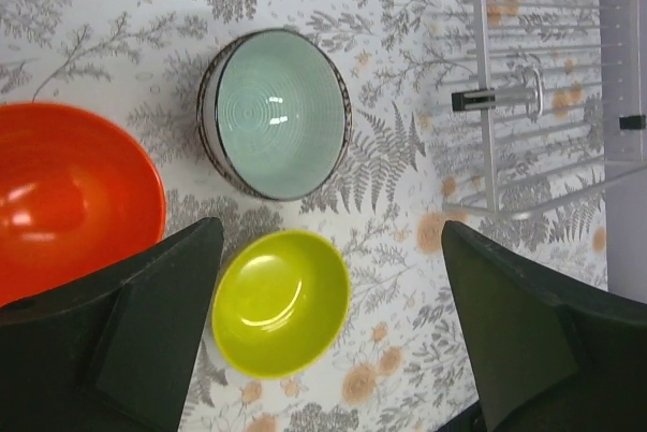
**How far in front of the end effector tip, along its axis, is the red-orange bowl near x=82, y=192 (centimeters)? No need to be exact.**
6 centimetres

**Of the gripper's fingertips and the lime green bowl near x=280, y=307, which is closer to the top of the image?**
the gripper's fingertips

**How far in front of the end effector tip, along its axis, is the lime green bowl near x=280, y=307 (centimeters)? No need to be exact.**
6 centimetres

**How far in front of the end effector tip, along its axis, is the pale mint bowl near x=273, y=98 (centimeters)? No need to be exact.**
16 centimetres

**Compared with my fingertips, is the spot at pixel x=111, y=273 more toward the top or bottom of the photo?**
bottom

